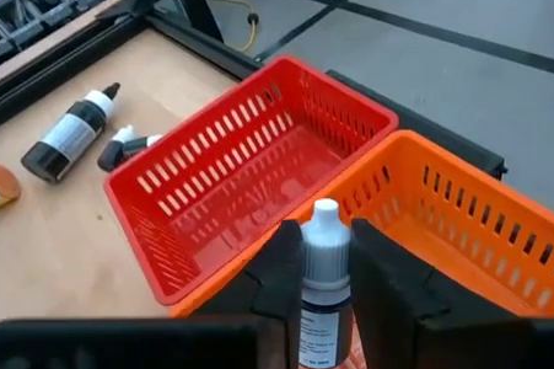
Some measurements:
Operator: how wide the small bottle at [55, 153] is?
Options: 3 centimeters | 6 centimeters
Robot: 3 centimeters
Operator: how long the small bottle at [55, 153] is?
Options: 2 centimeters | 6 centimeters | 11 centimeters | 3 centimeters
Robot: 11 centimeters
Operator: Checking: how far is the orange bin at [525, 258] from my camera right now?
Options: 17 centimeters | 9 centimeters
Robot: 17 centimeters
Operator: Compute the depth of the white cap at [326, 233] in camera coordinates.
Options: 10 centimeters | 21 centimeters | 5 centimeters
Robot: 10 centimeters
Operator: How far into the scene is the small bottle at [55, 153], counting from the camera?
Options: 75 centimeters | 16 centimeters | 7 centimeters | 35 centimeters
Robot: 35 centimeters
